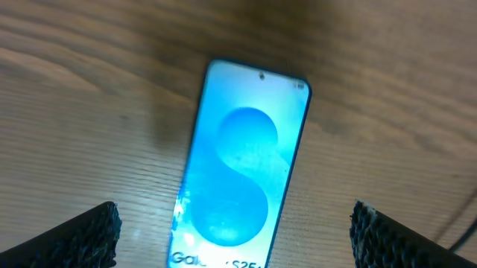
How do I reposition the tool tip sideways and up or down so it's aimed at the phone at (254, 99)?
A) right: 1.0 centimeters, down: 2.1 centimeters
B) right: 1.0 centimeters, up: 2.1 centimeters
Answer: B) right: 1.0 centimeters, up: 2.1 centimeters
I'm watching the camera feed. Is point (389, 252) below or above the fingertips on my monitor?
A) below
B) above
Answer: A) below
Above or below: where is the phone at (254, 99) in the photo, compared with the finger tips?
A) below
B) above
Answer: B) above
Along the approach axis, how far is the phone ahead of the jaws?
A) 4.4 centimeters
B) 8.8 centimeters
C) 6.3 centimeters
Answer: B) 8.8 centimeters
